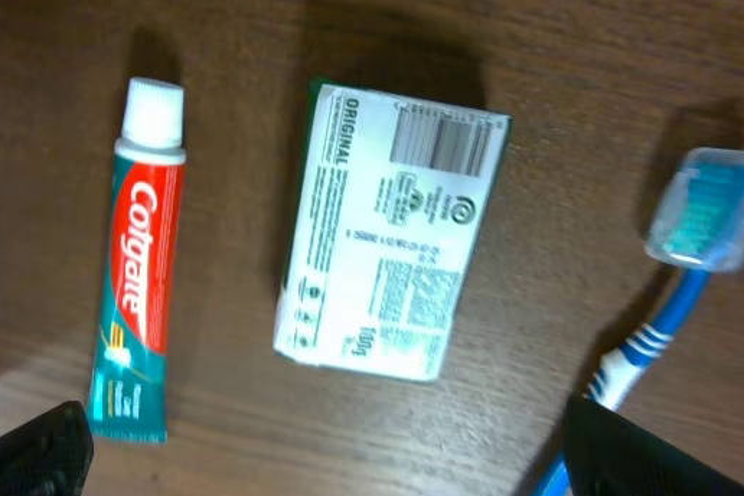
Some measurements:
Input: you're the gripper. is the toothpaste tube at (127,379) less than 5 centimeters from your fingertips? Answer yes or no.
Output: no
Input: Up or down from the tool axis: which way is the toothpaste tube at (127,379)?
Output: down
